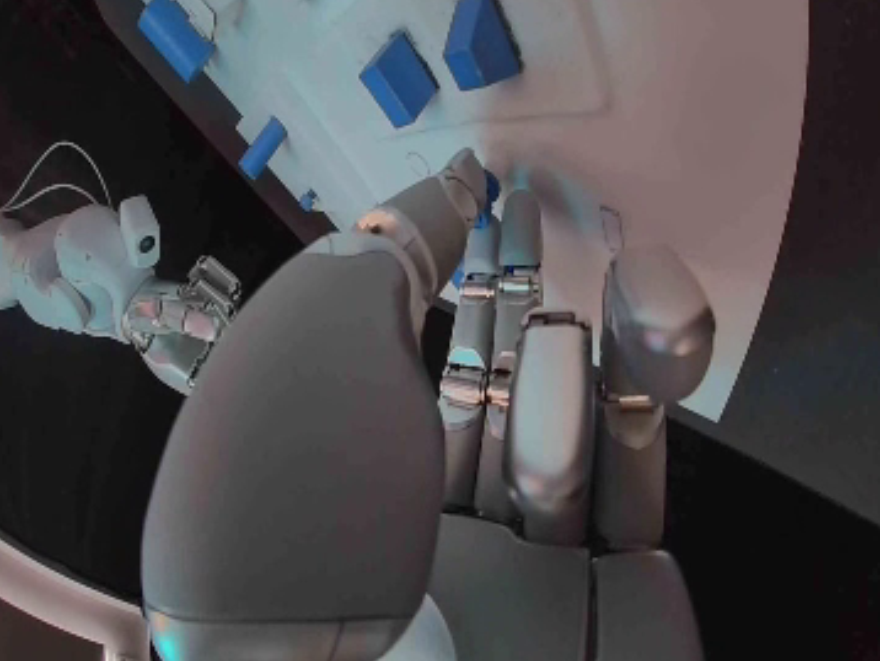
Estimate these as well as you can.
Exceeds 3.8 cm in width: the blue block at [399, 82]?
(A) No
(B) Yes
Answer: (A) No
